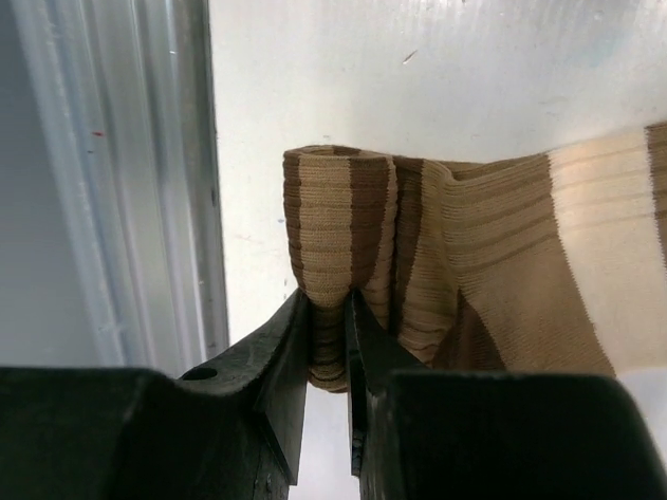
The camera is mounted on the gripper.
Tell me the distance between the camera and the spot at pixel <346, 142>. (Unit: centimetres) Digits only.
14.7
Please tell me the depth of the spot at pixel <550, 331> as seen from the camera. (Unit: centimetres) Digits only.
12.6
Let me know the depth of the spot at pixel <234, 367>. (Unit: centimetres) Digits only.
8.0
which one is more distant the spot at pixel <85, 190> or the spot at pixel <222, 390>
spot at pixel <85, 190>
